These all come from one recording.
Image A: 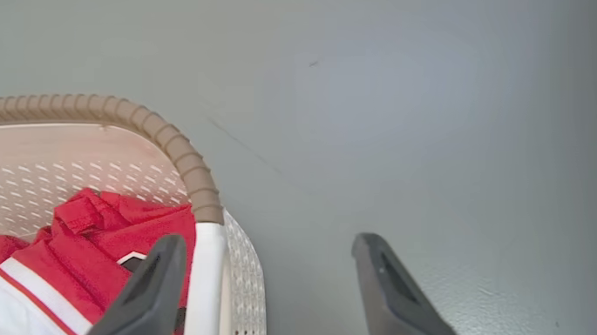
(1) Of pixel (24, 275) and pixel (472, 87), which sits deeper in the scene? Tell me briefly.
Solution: That would be pixel (472, 87).
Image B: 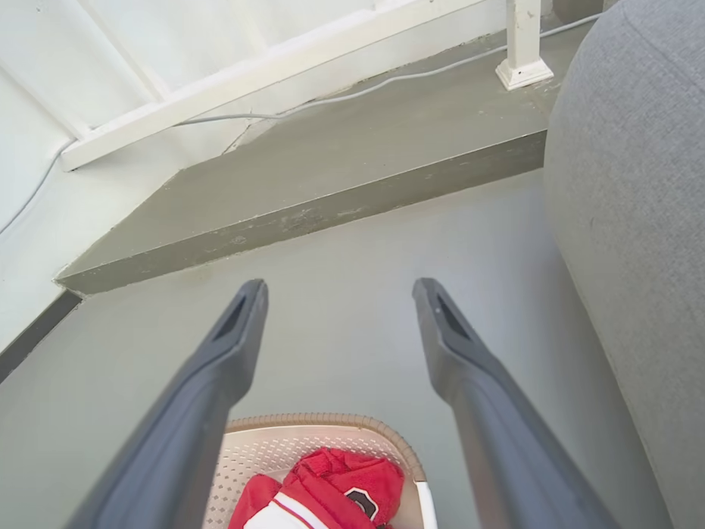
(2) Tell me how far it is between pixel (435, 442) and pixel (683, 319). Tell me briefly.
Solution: Just about 29.0 cm.
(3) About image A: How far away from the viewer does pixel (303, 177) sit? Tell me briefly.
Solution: Approximately 30.7 cm.
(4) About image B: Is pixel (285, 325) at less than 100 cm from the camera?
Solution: Yes.
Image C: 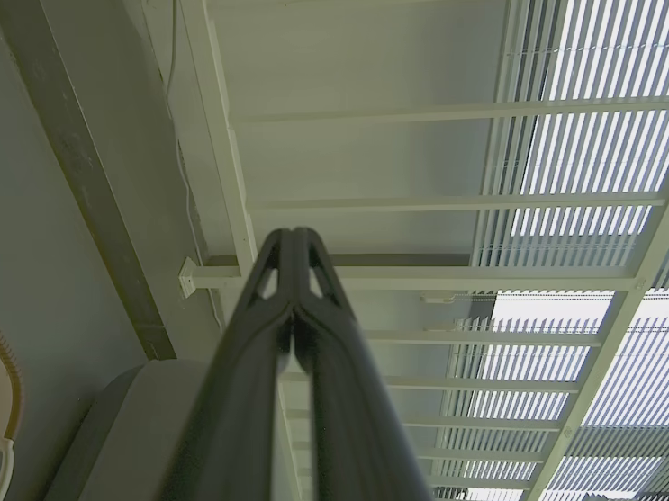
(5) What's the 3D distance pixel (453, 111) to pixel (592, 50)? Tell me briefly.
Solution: It comes to 34.8 cm.
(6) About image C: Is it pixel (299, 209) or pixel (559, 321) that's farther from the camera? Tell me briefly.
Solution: The farther one is pixel (559, 321).
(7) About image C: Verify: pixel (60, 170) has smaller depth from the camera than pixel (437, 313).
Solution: Yes.
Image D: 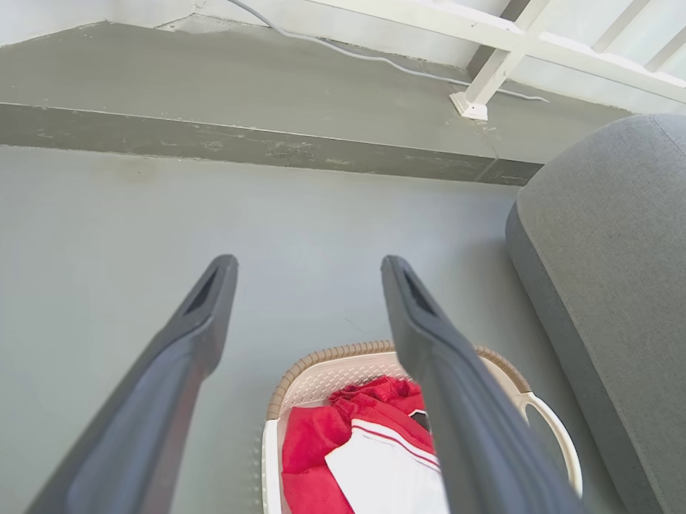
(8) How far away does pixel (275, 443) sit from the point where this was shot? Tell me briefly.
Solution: 28.9 cm from the camera.
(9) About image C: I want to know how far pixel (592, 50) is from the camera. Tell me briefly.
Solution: About 87.1 cm from the camera.
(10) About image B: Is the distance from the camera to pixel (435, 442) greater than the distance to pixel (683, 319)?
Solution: Yes.
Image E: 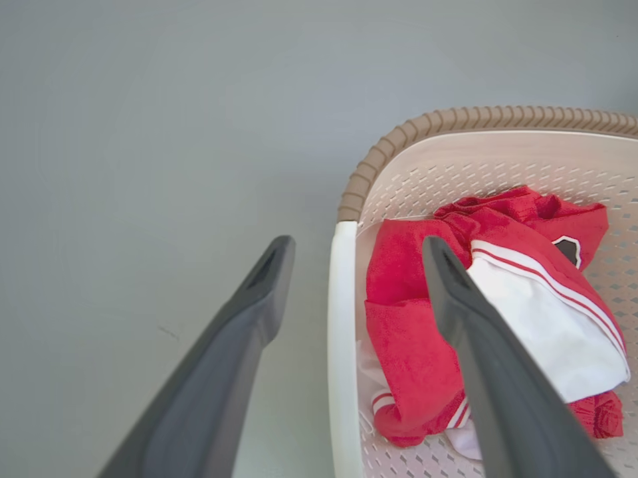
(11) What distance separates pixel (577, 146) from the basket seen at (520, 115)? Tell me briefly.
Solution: It's about 6.7 cm.
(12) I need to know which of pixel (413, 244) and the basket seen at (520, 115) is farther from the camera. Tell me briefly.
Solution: Pixel (413, 244) is deeper.
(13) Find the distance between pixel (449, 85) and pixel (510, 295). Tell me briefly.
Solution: Looks like 23.5 cm.
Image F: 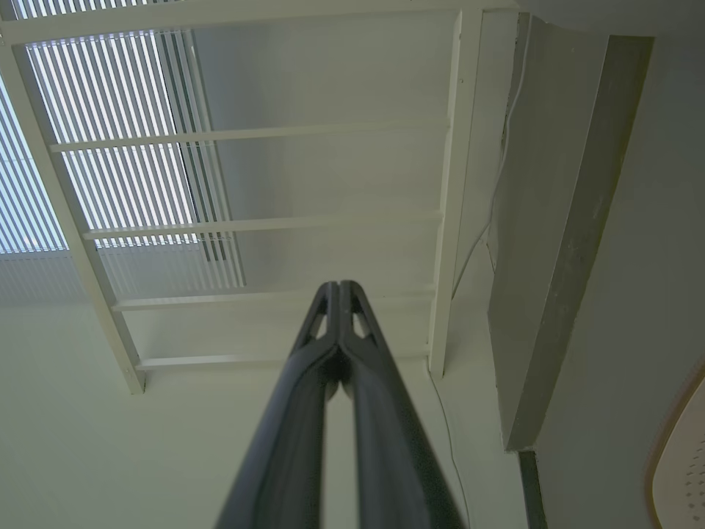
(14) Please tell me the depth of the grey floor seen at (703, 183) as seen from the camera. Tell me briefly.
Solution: I'd estimate 48.0 cm.
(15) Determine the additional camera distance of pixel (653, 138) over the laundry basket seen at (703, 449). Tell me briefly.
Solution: Close to 16.5 cm.
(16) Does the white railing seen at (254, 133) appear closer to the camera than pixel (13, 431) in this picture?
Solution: Yes.
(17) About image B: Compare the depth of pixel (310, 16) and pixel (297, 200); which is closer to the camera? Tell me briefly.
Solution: Pixel (297, 200), by the look of it.
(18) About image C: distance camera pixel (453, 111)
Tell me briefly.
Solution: 75.8 cm, roughly.
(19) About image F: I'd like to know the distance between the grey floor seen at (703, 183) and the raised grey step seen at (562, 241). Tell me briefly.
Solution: It's about 22.4 cm.
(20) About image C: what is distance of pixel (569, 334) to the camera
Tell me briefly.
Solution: 120.4 cm.
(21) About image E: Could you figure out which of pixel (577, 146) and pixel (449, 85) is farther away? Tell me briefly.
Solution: Pixel (449, 85) is deeper.
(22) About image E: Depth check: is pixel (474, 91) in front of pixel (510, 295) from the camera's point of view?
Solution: No.
